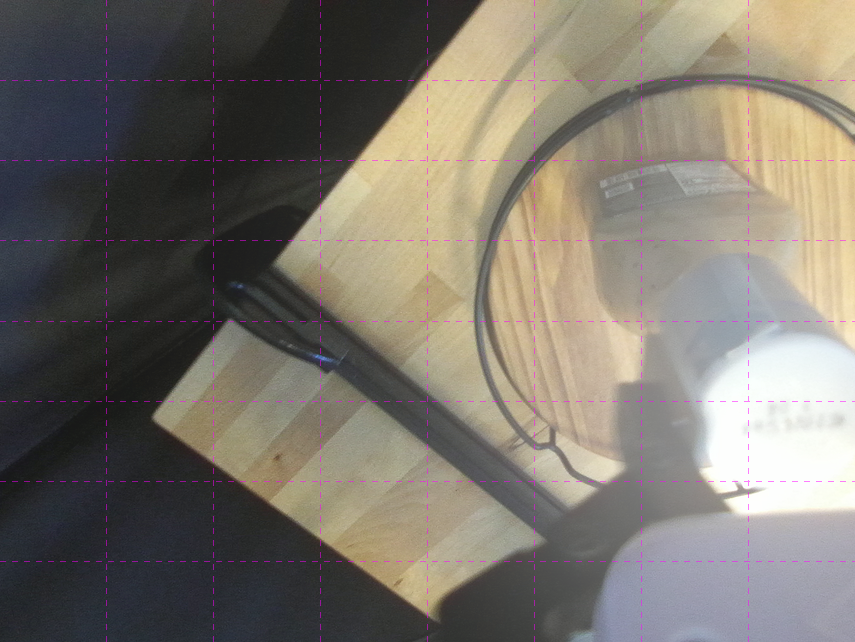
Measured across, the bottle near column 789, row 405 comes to 6.0 cm.
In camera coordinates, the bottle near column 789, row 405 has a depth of 13.7 cm.
